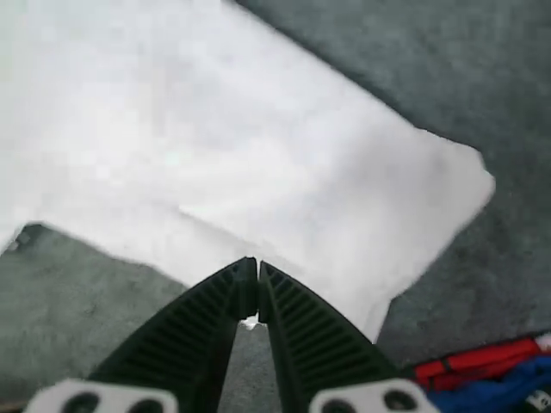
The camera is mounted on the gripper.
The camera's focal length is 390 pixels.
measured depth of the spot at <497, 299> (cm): 23
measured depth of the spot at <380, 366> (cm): 9
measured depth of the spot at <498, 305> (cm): 23
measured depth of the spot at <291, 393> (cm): 8
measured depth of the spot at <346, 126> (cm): 19
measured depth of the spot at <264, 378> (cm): 25
